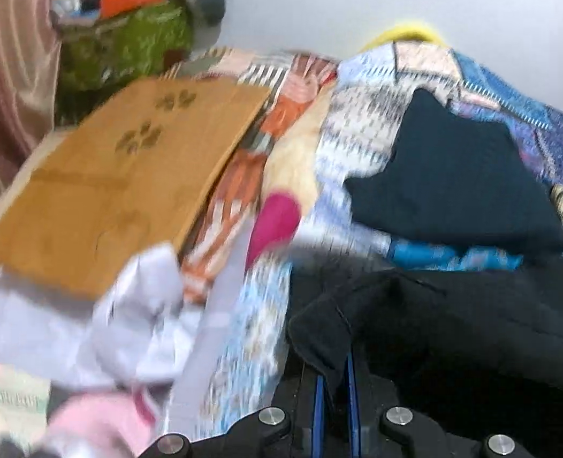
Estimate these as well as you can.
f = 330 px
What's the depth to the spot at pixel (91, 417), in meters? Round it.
about 0.26 m

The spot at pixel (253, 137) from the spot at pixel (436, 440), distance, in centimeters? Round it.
about 63 cm

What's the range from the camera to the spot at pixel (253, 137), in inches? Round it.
about 25 in

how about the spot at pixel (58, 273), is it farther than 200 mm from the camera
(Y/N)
Y

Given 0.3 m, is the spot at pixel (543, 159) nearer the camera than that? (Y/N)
N

